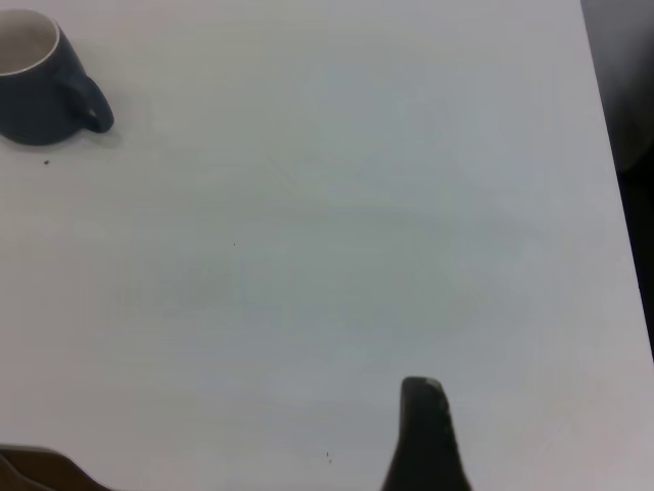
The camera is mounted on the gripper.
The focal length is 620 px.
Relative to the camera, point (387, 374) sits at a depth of 47.5 centimeters.
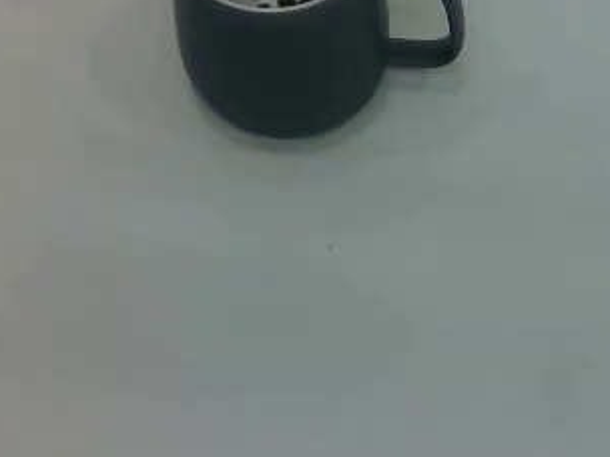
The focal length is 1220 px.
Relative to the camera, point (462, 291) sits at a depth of 51.6 centimeters.
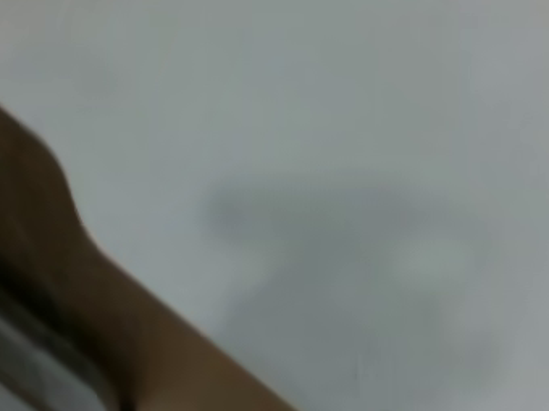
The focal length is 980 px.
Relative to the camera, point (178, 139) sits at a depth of 49.1 centimeters.
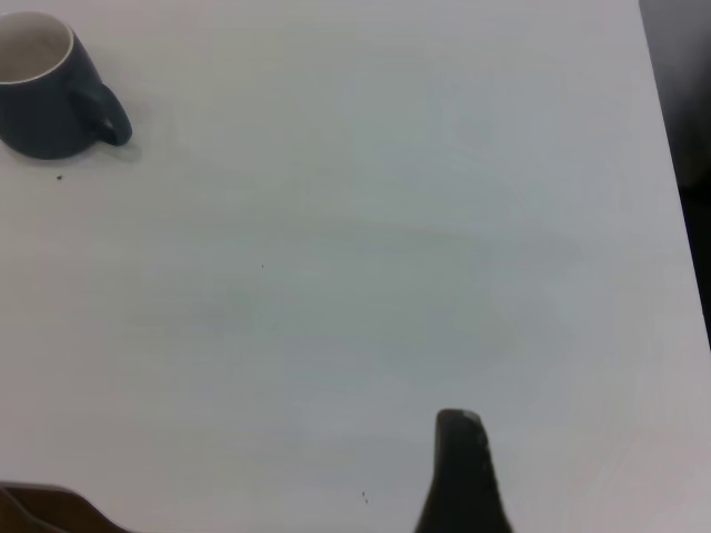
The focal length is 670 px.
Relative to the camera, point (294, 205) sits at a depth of 55.3 centimeters.
